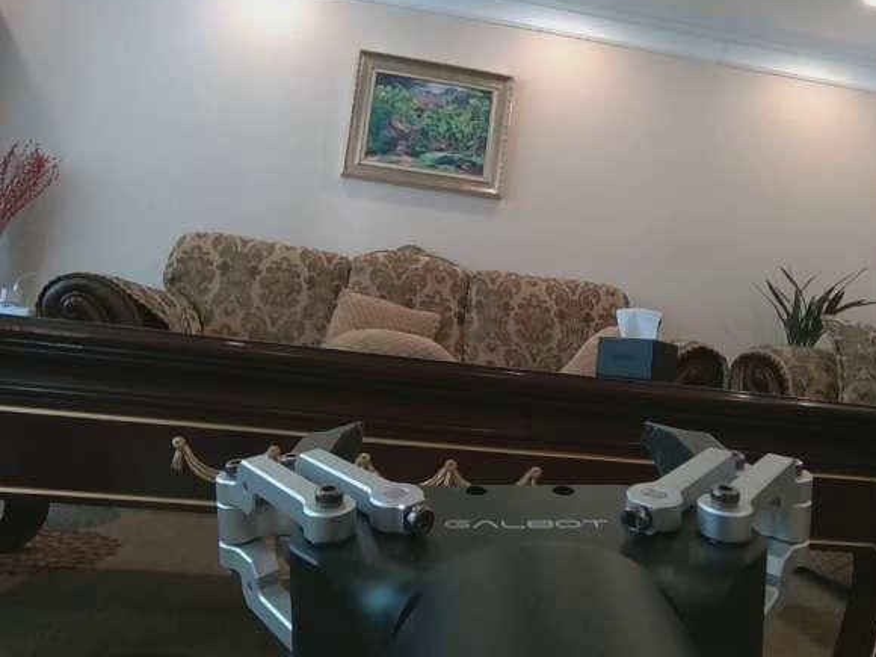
width (the framed landscape painting at (426, 123)) ... 0.78 metres.
the framed landscape painting at (426, 123) camera distance ... 3.00 metres.
